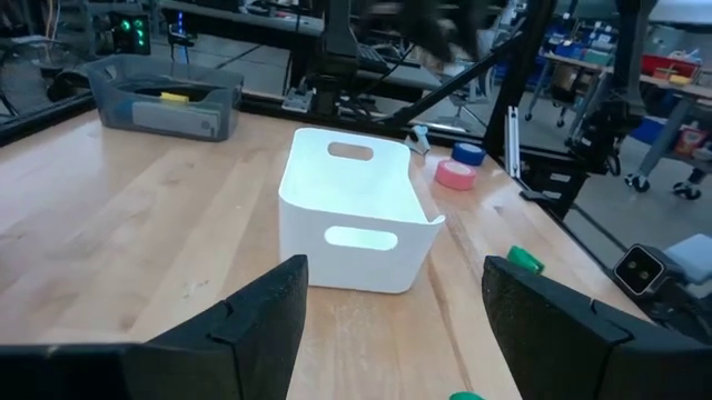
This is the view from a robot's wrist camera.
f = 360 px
[request] Report the depth value at the white bin. Roughly is fine. Say it as you would aloud.
[reply] Twenty-eight centimetres
[request] Width across the white bin, please. Roughly is fine. Say it as you would aloud.
[reply] Thirteen centimetres
